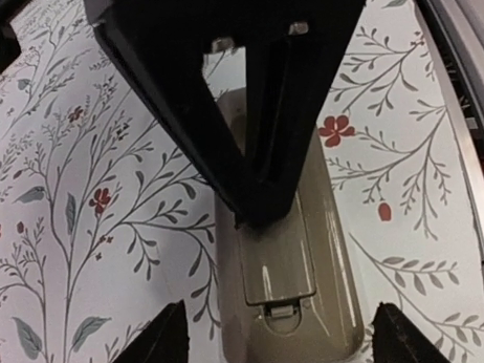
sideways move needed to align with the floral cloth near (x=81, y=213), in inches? Left by 4.4 in
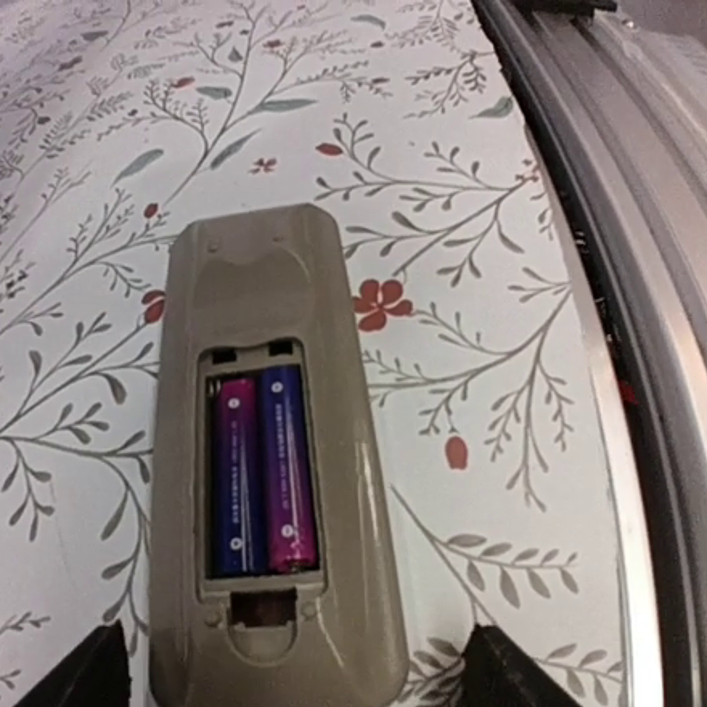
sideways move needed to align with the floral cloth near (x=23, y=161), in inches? Left by 5.3 in
